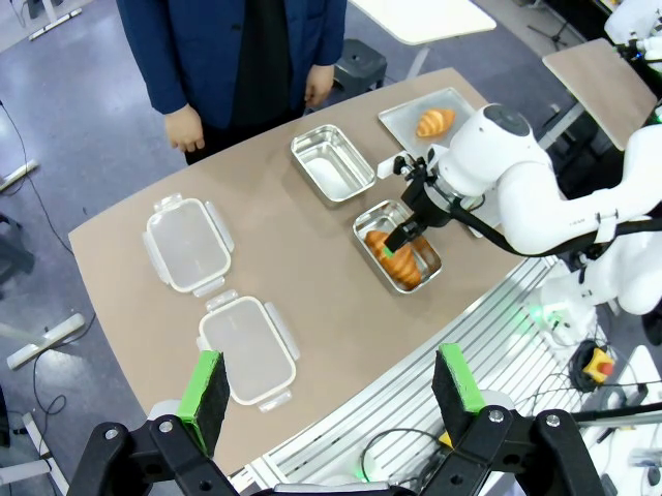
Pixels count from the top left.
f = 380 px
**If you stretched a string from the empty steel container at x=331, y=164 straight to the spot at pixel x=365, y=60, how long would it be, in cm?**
112.6 centimeters.

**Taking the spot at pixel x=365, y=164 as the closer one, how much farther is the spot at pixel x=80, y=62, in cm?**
111.5 centimeters.

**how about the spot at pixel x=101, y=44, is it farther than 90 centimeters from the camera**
Yep.

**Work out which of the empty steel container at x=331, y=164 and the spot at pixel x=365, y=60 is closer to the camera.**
The empty steel container at x=331, y=164.

